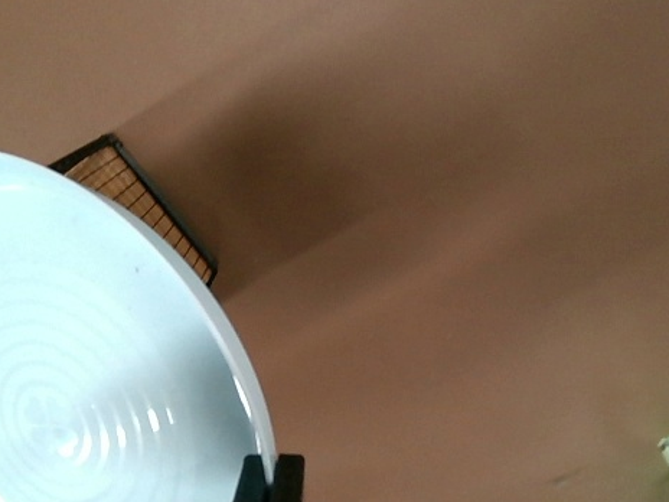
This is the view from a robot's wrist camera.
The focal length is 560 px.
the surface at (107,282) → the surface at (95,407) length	48 millimeters
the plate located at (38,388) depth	187 millimeters
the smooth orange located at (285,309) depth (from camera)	can't see any smooth orange
